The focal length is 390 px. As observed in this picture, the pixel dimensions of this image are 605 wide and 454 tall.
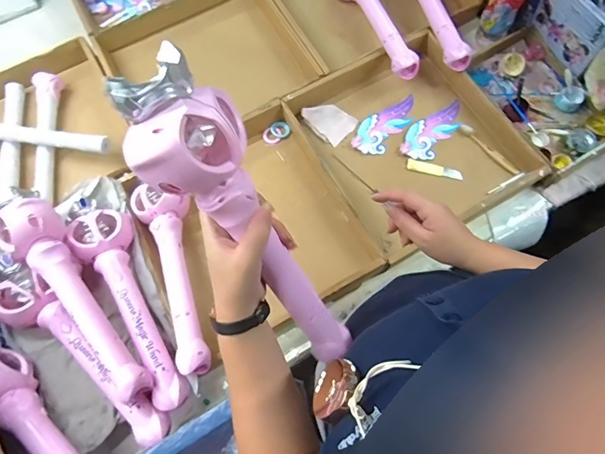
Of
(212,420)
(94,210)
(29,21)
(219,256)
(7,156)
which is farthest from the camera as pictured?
(29,21)

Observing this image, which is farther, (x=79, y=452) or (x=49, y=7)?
(x=49, y=7)

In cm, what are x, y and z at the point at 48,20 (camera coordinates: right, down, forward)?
(-58.2, -47.5, 90.9)

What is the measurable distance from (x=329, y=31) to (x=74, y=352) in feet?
2.592

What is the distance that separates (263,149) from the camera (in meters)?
0.789

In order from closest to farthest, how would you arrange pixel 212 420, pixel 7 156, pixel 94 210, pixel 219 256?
pixel 219 256 → pixel 212 420 → pixel 94 210 → pixel 7 156

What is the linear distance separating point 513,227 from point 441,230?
0.329 m

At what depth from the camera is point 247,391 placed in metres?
0.392

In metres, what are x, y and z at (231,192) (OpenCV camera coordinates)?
(-0.060, -0.029, 0.335)

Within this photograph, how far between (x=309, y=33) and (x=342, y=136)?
0.291m

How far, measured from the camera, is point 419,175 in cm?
75.6

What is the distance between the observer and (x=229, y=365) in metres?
0.396

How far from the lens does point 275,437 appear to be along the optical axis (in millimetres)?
382

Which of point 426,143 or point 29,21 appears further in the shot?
point 29,21

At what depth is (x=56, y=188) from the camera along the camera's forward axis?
2.500ft

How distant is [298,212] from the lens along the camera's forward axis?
72.8 cm

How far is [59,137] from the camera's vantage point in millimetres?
759

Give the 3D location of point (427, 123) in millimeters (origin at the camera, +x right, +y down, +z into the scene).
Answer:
(255, -211, 791)

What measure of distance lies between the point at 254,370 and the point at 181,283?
10.71 inches

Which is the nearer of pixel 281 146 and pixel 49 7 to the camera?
pixel 281 146

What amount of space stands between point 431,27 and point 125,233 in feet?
2.354

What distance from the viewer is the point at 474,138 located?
2.528 feet

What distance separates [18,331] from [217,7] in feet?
2.446
